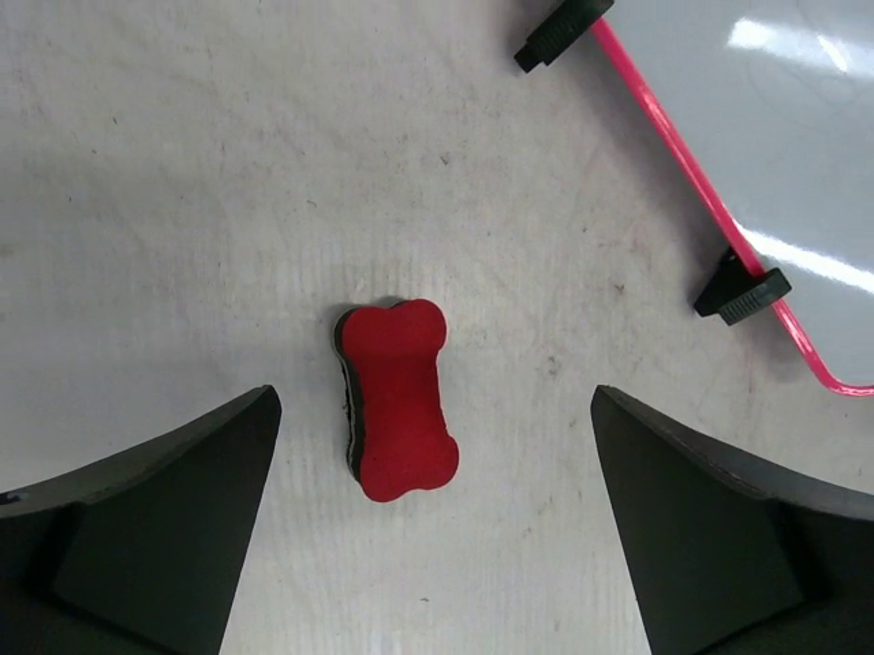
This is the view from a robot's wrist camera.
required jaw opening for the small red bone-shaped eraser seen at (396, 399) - 3.5 centimetres.
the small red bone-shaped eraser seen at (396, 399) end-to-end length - 6.8 centimetres.
